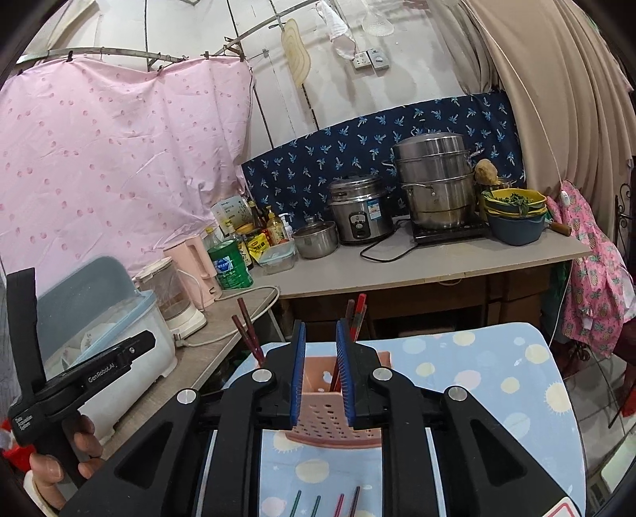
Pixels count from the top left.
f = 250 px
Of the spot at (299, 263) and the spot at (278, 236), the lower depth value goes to the spot at (299, 263).
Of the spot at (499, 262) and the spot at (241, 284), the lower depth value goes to the spot at (499, 262).
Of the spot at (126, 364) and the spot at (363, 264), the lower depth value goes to the spot at (126, 364).
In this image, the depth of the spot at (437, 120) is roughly 87 centimeters.
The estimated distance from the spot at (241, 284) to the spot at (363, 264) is 45 centimeters.
